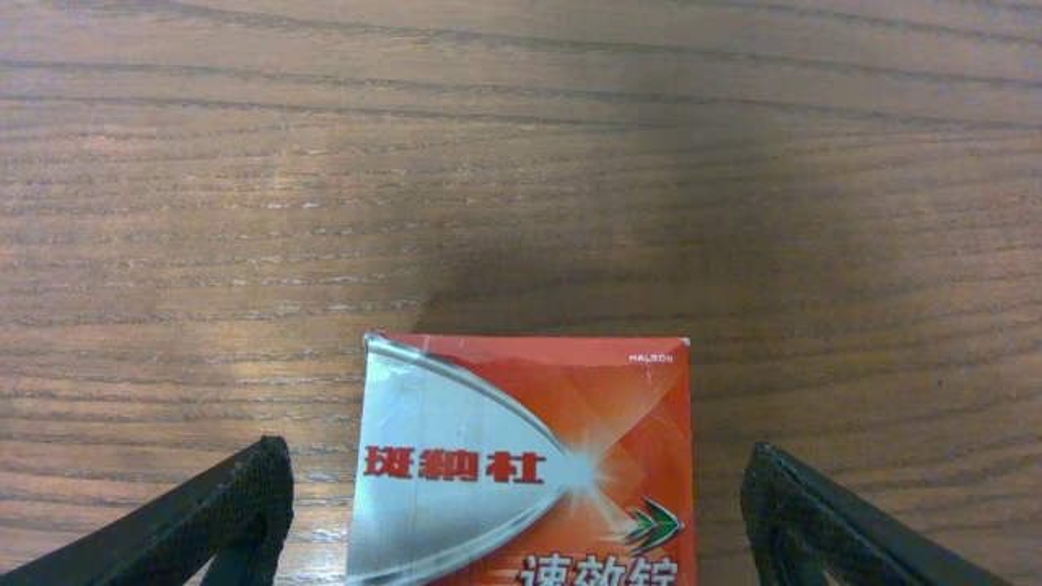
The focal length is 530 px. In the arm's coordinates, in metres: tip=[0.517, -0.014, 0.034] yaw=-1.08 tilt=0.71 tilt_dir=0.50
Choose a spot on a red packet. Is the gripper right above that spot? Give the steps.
Red packet: pixel (526, 477)
Where the gripper would land: (515, 481)
Error right in the picture ≈ 0.001 m
Error up in the picture ≈ 0.000 m
Picture right, in the arm's axes = (cos(yaw), sin(yaw)) = (cos(-1.08), sin(-1.08)) = (0.471, -0.882)
Picture up, in the arm's axes = (-sin(yaw), cos(yaw)) = (0.882, 0.471)
Move = error right * picture right + error up * picture up = 0.001 * (0.471, -0.882) + 0.000 * (0.882, 0.471) = (0.000, -0.001) m
New position = tip + move = (0.517, -0.014) + (0.000, -0.001) = (0.517, -0.015) m
Distance to move = sqrt(0.000^2 + (-0.001)^2) = 0.001 m
Lined up (within 0.02 m)? 0.001 < 0.02, so yes
